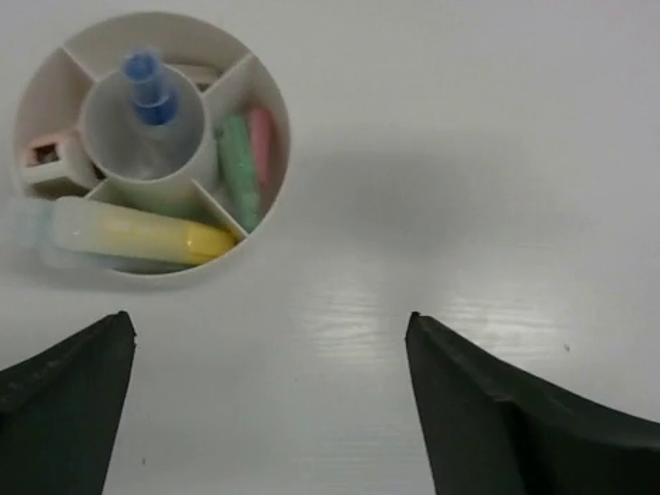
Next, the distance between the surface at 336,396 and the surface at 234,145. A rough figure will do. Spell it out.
one hundred seventy-seven millimetres
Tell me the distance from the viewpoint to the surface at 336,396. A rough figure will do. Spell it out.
three hundred sixty-nine millimetres
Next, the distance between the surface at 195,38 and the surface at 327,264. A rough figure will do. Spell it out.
one hundred sixty-eight millimetres
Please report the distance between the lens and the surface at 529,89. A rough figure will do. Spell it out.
four hundred thirty-one millimetres
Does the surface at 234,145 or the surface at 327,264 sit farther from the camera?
the surface at 327,264
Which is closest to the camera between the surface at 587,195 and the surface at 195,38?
the surface at 195,38
